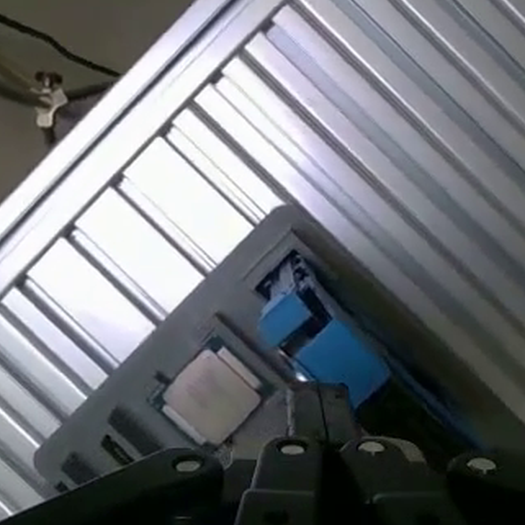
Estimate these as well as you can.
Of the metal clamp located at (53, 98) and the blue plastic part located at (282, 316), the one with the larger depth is the metal clamp.
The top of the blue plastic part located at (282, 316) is 163 millimetres above the work surface.
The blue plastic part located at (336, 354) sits 206 millimetres from the camera.
